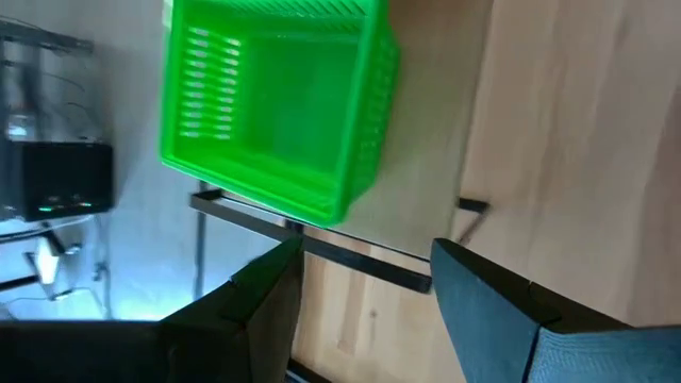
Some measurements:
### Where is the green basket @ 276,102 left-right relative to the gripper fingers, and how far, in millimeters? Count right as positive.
-59

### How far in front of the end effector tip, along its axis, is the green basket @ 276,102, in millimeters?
161

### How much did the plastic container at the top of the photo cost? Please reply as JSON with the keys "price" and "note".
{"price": null, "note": "The photo doesn't show what it cost, so I can't tell."}

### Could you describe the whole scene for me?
A bright green plastic basket sits on a light surface with a black metal frame below it, and pale wood-look boards fill the right side. Two dark gripper fingers reach in from the bottom edge. On the left, over a greyish area, there is a black box with small green lights and some cables.

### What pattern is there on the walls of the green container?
Rows of small slots

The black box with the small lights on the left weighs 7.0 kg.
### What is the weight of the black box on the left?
7.0 kg

